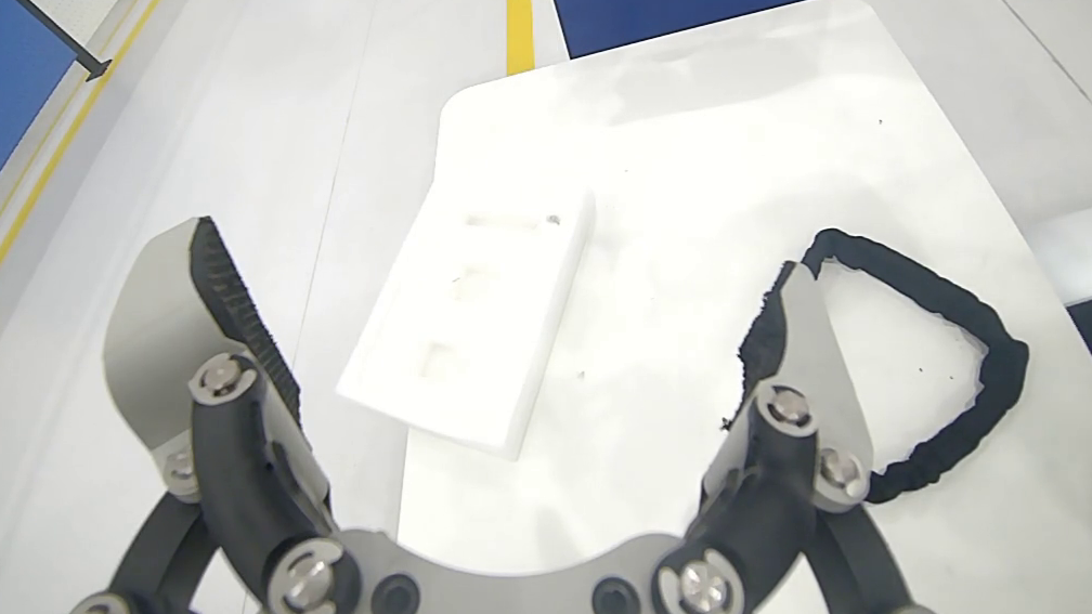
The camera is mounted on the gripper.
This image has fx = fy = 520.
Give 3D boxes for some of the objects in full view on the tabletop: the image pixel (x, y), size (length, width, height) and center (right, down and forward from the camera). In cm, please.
1. black fabric loop: [1001, 375], [22.8, 13.6, 2.7], [30.8, 3.6, 44.3] cm

